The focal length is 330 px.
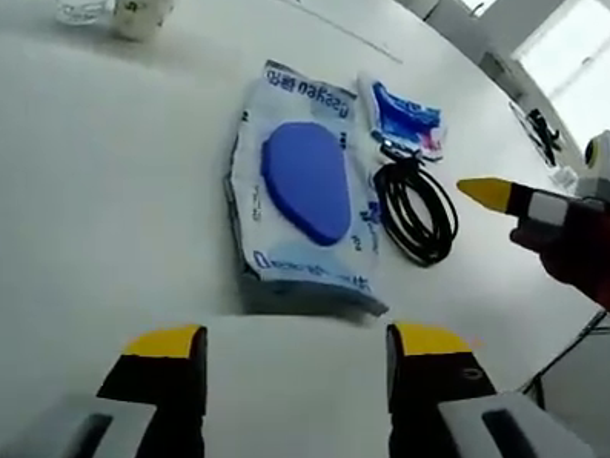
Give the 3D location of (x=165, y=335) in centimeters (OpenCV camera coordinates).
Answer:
(-4.7, 3.8, 10.0)

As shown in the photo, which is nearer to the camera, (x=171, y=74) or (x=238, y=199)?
(x=238, y=199)

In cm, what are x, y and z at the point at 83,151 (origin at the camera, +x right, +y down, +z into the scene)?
(-13.6, -4.3, 16.1)

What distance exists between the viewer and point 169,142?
7.84 inches

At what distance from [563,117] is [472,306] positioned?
100.81 inches

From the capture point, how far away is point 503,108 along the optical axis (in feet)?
3.340

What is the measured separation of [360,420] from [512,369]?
0.239 metres

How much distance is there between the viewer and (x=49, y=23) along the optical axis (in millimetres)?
171

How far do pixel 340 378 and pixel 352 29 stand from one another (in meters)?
0.532

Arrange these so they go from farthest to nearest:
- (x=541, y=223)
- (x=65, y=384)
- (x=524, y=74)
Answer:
(x=524, y=74), (x=541, y=223), (x=65, y=384)

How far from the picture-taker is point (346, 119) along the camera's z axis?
1.000ft

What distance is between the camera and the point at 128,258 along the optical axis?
0.155 m

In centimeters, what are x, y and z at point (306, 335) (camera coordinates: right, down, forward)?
(0.1, 6.7, 19.5)

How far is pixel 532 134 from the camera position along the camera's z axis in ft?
3.897

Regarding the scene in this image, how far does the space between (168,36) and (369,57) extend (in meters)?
0.332

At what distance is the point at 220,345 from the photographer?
16.4cm

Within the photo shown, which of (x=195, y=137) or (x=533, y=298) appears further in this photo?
(x=533, y=298)

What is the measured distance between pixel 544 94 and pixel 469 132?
7.604 feet

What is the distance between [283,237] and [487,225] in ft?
1.120

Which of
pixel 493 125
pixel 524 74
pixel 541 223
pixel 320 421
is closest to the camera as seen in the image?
pixel 320 421

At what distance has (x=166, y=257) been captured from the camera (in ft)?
0.552

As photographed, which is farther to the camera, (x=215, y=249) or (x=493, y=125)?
(x=493, y=125)

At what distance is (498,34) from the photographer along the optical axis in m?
2.235
